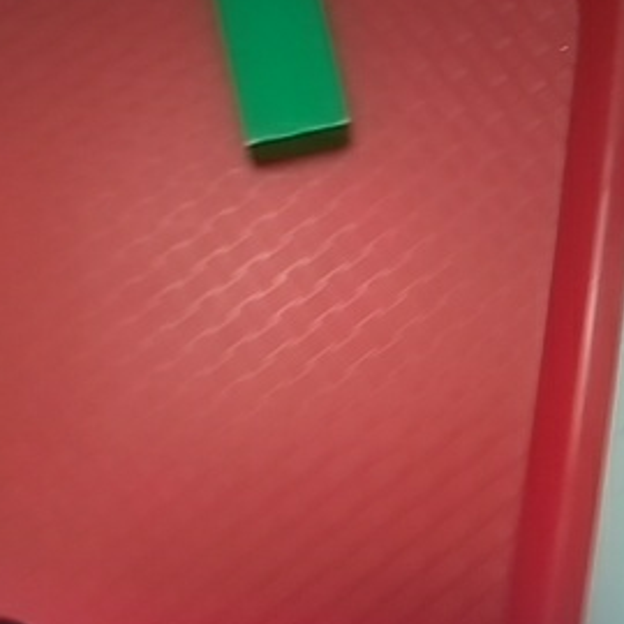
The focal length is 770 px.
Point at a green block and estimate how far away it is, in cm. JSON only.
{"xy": [278, 40], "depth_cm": 22.3}
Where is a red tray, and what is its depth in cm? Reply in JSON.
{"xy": [578, 405], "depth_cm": 21.2}
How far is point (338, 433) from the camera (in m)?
0.23
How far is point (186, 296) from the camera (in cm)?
22.6
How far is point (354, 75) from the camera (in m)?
0.23
